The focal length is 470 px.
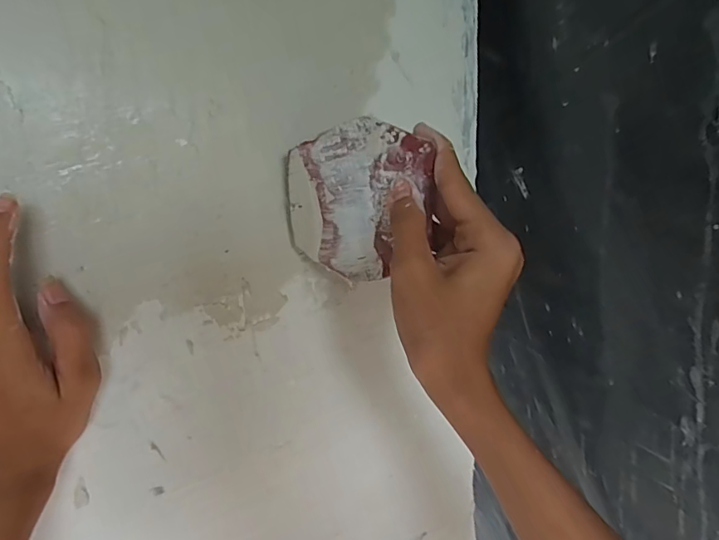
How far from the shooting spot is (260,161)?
0.991 ft

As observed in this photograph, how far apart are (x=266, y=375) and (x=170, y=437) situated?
2.95 inches

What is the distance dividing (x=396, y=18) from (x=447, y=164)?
0.466 ft

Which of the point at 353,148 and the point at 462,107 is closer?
the point at 353,148

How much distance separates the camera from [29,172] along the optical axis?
24.2cm

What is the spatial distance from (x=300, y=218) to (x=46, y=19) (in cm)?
17.2

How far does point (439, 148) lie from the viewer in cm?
26.1

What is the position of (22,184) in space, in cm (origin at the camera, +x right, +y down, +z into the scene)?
(-18.0, -4.6, 24.1)

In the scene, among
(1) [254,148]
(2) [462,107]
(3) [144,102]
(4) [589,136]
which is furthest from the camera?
(2) [462,107]

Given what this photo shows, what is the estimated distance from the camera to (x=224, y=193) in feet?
0.971

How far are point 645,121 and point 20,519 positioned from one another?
0.415 m

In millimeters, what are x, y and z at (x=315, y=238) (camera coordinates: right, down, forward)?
(-30, -21, 311)

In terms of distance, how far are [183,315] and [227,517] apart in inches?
6.38

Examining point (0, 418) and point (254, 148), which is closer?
point (0, 418)

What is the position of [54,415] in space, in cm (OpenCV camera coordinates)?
(-15.8, 7.5, 23.5)

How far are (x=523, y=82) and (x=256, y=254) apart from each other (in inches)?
9.87

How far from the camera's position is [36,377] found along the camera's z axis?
225mm

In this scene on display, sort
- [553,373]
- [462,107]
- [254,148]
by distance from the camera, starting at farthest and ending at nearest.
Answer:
1. [553,373]
2. [462,107]
3. [254,148]

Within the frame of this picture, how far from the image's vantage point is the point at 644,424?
1.239 feet

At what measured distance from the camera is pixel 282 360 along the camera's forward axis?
34.1 cm

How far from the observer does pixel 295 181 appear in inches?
11.91

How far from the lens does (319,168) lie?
0.962 feet

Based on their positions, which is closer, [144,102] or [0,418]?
[0,418]
